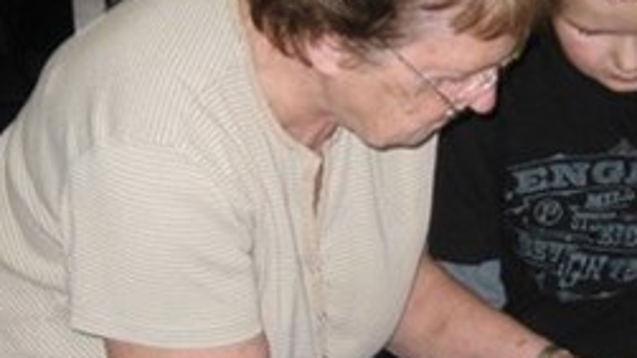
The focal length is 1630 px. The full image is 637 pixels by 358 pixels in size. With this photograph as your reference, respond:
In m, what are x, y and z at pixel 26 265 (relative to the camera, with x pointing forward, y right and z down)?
(1.54, -0.27, 0.08)

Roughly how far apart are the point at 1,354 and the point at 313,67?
471 millimetres

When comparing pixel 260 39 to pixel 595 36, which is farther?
pixel 595 36

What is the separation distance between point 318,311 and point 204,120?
268 millimetres

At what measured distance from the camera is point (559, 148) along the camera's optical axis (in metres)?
1.91

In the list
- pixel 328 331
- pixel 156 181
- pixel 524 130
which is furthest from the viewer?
pixel 524 130

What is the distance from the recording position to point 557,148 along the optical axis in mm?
1911

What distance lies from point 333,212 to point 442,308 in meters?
0.29

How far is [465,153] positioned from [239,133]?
1.91ft

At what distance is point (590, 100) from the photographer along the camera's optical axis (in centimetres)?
190

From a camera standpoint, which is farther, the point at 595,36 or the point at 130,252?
the point at 595,36

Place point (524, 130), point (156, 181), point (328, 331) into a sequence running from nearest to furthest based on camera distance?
1. point (156, 181)
2. point (328, 331)
3. point (524, 130)

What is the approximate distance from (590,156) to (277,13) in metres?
0.68

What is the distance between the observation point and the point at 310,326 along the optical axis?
155 cm

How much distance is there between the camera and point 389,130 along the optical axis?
4.59 ft

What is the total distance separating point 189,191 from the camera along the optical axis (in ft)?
4.45

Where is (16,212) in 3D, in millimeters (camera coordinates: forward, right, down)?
(1542, -282, 31)

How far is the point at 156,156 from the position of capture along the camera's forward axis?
4.43 feet

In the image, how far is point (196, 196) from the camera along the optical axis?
1361 millimetres

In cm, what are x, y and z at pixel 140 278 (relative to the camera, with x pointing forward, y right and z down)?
(135, -15, 8)

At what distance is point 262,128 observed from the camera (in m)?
1.43

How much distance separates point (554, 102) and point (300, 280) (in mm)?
527

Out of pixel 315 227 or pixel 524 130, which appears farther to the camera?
pixel 524 130
